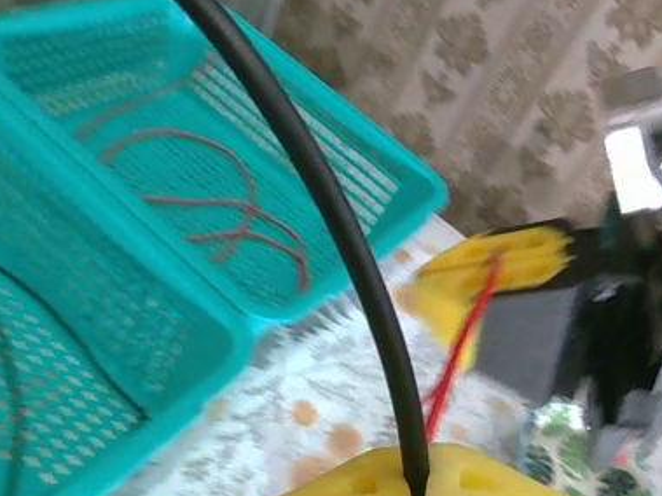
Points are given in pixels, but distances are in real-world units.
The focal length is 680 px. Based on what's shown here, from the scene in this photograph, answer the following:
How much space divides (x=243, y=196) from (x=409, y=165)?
0.540 ft

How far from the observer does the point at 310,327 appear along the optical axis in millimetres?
597

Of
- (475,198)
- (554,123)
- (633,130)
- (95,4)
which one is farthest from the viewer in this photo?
(475,198)

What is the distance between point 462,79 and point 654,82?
540mm

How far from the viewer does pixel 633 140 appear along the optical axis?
0.676 feet

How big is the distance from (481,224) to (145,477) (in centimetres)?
48.9

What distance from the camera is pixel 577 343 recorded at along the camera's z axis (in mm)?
247

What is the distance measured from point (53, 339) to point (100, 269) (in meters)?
0.07

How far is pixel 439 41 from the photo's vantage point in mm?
738

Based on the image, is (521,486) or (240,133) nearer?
(521,486)

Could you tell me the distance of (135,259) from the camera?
46.7 cm

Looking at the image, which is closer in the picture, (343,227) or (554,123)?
(343,227)

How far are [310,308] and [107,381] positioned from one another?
0.509 feet

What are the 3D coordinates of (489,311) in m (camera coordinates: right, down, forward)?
(0.059, 0.024, 0.248)

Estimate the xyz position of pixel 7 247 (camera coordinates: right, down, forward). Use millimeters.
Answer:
(-239, -1, 537)

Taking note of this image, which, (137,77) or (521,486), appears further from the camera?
(137,77)

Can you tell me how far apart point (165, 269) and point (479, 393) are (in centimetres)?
30.9

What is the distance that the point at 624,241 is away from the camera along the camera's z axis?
0.25 meters

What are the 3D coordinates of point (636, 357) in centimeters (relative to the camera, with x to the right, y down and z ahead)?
(10.6, 3.8, 22.7)

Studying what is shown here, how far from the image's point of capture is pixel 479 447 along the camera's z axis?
568 millimetres

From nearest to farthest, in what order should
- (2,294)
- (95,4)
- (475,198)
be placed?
(2,294) < (95,4) < (475,198)

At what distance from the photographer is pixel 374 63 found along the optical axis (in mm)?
803

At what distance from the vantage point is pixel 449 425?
0.57 meters
